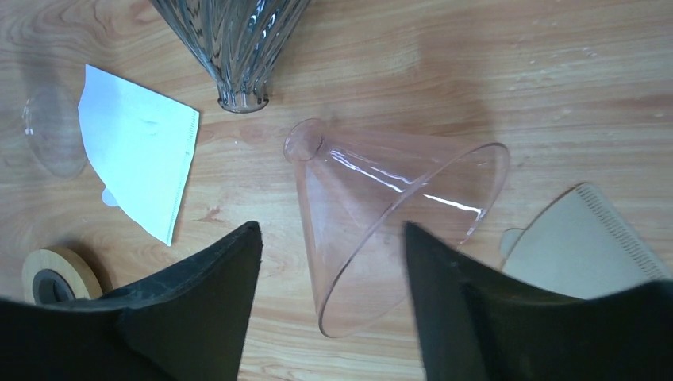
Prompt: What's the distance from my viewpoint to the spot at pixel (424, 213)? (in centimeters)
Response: 20cm.

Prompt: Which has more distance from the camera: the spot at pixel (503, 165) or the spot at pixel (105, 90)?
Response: The spot at pixel (105, 90).

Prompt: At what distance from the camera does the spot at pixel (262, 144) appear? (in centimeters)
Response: 24cm.

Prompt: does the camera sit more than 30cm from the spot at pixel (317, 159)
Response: No.

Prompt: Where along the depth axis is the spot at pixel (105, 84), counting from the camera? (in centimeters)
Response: 27cm.

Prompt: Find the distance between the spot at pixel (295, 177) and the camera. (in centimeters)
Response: 23cm.

